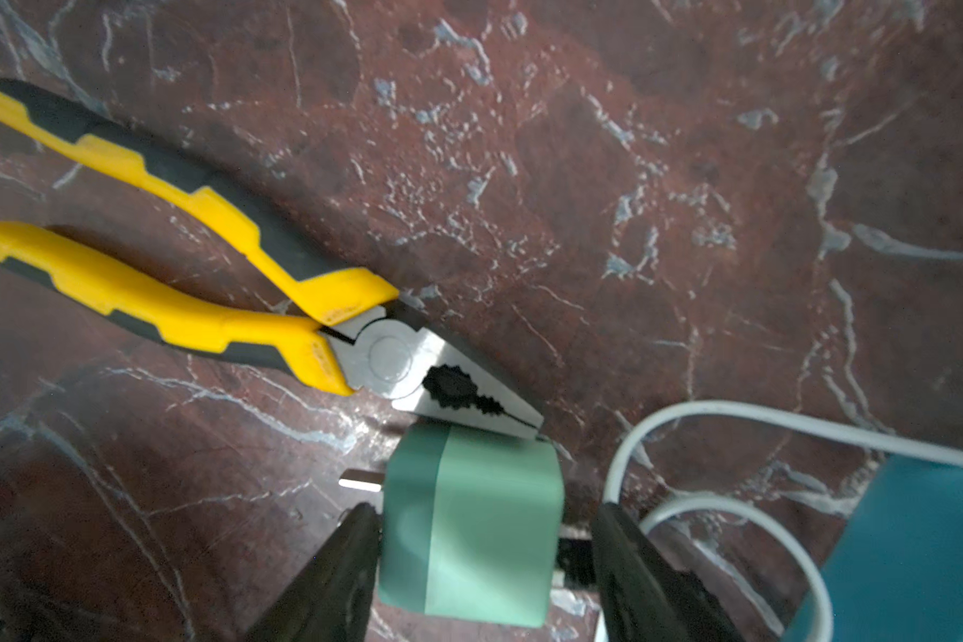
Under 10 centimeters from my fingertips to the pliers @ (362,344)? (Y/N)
Y
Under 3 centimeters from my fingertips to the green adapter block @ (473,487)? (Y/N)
Y
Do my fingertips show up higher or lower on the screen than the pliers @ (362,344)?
lower
